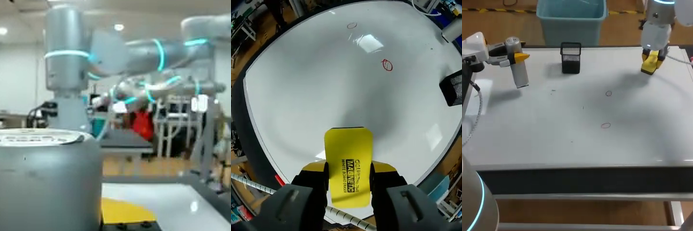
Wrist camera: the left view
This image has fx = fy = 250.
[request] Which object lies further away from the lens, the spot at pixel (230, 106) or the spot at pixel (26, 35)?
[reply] The spot at pixel (230, 106)
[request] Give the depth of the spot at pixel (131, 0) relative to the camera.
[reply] 11.7 ft
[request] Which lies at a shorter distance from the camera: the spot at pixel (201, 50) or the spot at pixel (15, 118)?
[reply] The spot at pixel (201, 50)
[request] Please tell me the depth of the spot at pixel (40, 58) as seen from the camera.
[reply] 16.3 ft
